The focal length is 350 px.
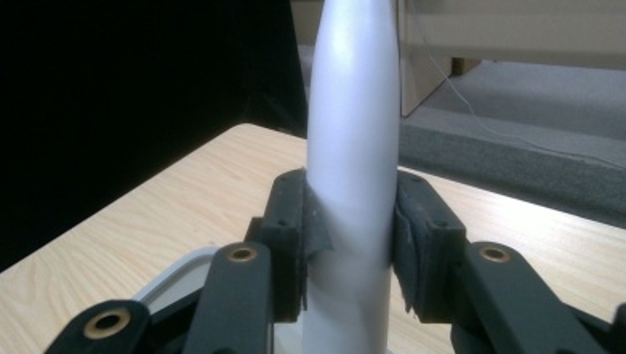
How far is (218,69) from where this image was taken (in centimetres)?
101.5

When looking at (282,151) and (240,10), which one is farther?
(240,10)

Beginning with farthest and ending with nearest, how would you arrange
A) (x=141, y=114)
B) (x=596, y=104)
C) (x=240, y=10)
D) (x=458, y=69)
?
(x=458, y=69) > (x=596, y=104) > (x=240, y=10) > (x=141, y=114)

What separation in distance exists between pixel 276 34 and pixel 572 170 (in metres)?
1.218

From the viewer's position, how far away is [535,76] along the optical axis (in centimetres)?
192.1

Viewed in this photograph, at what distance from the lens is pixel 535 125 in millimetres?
1568

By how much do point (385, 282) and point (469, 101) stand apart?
1.952m

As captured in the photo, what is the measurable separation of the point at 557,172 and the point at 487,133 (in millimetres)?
342

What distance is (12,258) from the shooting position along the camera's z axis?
0.725 metres

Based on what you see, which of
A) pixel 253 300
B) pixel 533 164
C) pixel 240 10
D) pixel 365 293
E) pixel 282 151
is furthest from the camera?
pixel 533 164

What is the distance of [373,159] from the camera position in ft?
0.283

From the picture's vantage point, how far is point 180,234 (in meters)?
0.388

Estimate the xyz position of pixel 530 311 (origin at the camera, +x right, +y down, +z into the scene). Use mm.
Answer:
(34, 21, 53)

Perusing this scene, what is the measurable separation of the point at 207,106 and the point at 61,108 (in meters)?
0.370

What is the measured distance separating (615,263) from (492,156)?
1318mm

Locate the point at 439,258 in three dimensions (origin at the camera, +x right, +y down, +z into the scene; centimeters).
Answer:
(2.6, 1.7, 7.1)

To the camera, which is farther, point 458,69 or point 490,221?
point 458,69

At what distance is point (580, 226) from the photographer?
0.306 m

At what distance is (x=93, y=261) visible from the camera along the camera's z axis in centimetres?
37.7

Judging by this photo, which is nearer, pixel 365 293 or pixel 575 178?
pixel 365 293

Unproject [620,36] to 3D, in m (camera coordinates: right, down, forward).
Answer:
(1.009, -0.463, 1.127)

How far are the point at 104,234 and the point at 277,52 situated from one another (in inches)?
35.79

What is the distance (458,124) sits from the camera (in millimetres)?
1680
